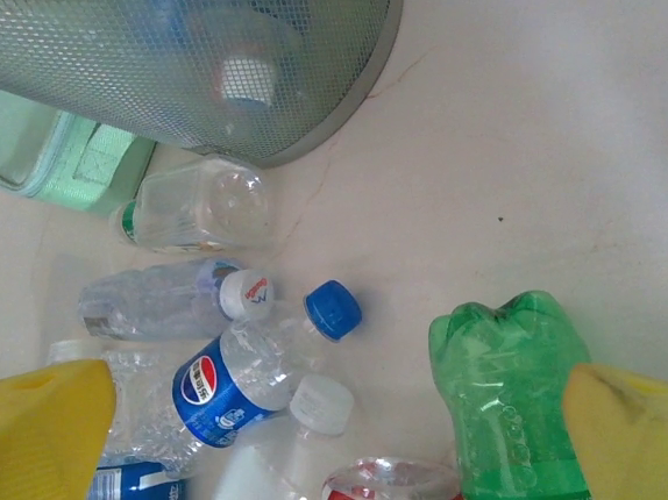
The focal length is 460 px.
(1) If the green bottle @ column 502, row 363 had been mistakenly moved to exactly where the blue cap @ column 333, row 311 is, which way would it need to go back in the image, left or right? Format: JSON
Solution: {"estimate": "right"}
(2) Would a gripper entering from the left border of the photo reach the green bottle @ column 502, row 363 sooner than one entering from the right border? Format: JSON
Solution: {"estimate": "no"}
(3) Ranking the objects by how close they appear to the image's bottom edge, closest first, does the blue cap @ column 333, row 311 rank above the white cap @ column 320, row 406? Format: JSON
Solution: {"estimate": "no"}
